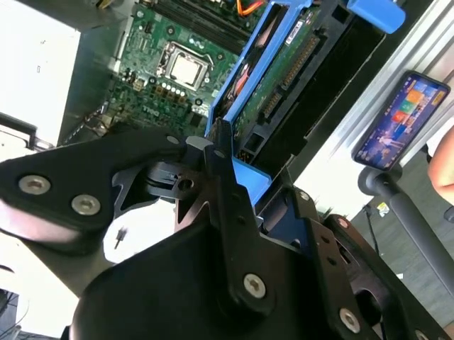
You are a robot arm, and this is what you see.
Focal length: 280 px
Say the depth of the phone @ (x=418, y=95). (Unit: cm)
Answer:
43.5 cm
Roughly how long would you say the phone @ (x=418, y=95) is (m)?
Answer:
0.163 m
